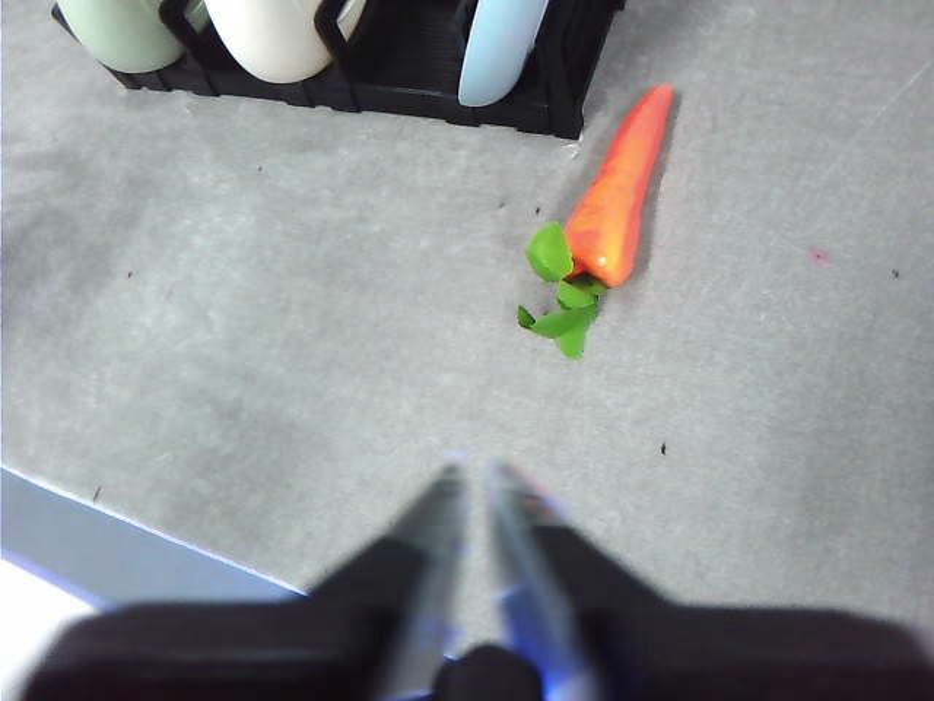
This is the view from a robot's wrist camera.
- Is the rack at <397, 66> located at a straight-line distance greater than 20 inches from the gripper's fingertips? Reply YES or NO.
- NO
- What horizontal direction, left or right, takes the rack at <397, 66> to the carrot in this picture?
- Right
- Picture the gripper moving 20 inches forward the way it points: would its fingertips end up past the carrot? Reply YES or NO.
- YES
